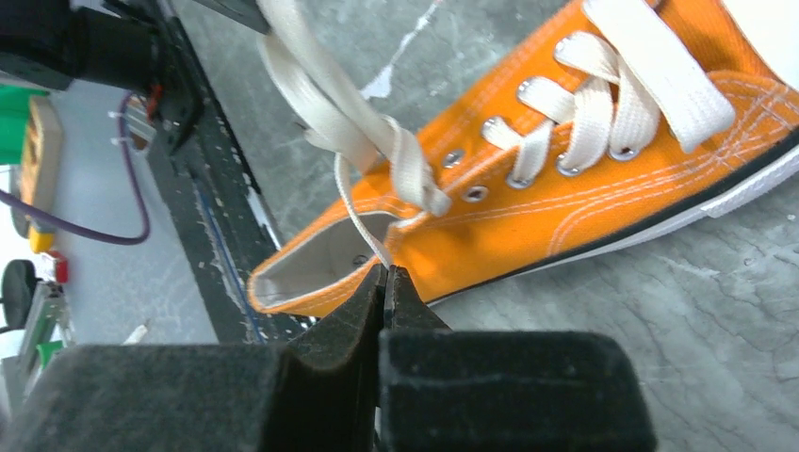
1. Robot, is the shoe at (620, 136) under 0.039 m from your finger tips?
No
